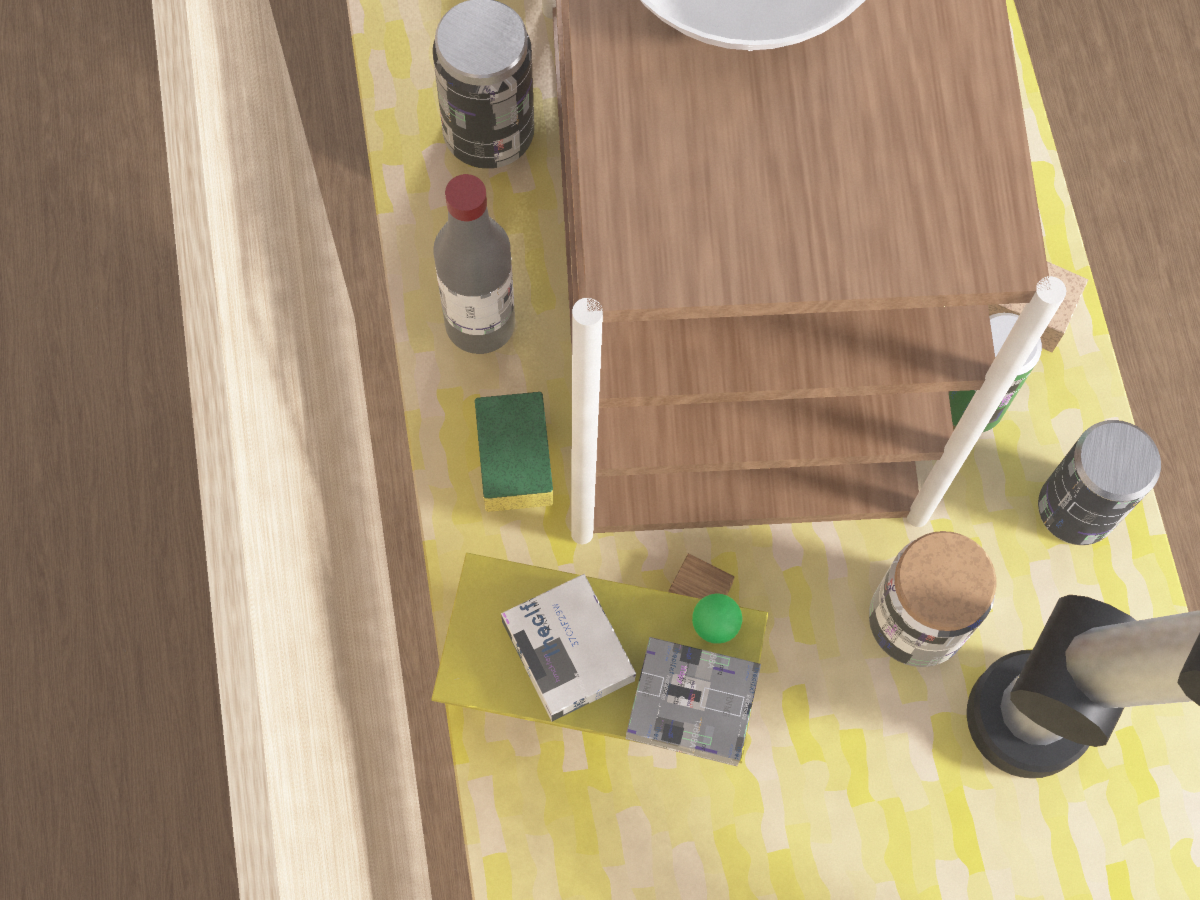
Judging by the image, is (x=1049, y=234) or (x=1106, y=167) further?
(x=1106, y=167)

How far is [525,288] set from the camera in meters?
1.552

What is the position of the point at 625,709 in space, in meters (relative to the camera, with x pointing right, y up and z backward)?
(0.019, -0.191, -1.336)

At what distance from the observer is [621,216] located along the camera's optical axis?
1.088 metres

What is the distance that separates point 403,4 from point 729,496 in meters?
0.553

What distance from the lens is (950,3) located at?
1.142 metres

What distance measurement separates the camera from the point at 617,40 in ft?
3.705

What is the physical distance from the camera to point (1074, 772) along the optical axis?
1418mm

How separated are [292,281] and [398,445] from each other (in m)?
0.897

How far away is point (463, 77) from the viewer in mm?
1455

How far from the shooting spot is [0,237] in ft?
8.356

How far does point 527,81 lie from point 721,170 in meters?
0.438

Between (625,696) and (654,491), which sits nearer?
(625,696)

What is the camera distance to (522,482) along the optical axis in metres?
1.449

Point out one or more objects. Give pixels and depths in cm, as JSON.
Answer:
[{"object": "jar", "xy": [932, 598], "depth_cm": 133.8}]

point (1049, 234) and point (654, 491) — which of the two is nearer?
point (654, 491)

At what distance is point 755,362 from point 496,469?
31.5 centimetres

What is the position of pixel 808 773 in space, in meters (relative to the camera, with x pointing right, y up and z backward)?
(0.163, -0.252, -1.414)
